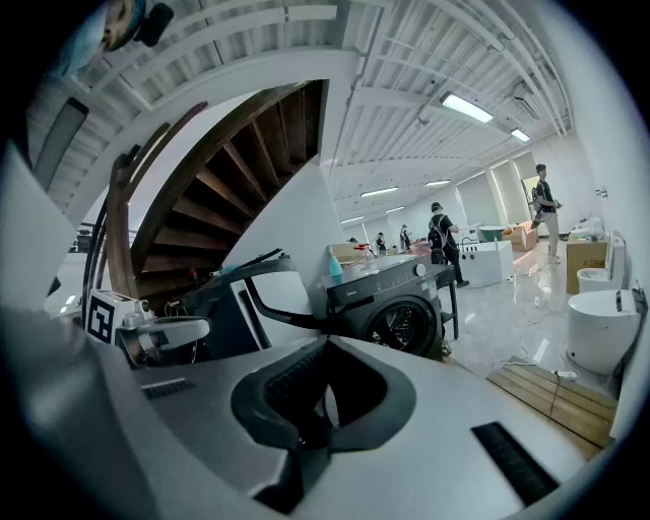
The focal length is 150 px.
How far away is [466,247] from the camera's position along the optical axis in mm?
2467

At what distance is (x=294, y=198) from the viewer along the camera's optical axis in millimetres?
2054

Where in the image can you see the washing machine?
(396, 306)

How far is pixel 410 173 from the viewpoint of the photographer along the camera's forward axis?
366.1cm

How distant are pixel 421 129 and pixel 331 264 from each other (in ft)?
9.594

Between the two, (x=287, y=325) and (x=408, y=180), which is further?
(x=408, y=180)

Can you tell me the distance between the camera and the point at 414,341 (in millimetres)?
798

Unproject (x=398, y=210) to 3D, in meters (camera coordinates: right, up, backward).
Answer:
(2.645, 1.864, -5.280)

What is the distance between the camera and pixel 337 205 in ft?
14.771

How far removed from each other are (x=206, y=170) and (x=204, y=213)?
419 millimetres

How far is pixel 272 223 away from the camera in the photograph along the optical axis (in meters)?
2.007

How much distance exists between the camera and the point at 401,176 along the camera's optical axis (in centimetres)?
378.2

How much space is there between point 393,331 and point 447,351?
0.433m

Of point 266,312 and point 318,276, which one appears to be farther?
point 318,276

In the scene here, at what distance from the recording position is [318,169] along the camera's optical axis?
2130 mm

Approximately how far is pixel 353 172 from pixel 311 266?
240.1 centimetres

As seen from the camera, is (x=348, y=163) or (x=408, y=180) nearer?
(x=348, y=163)

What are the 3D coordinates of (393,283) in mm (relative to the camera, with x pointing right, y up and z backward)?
(325, -114, -719)
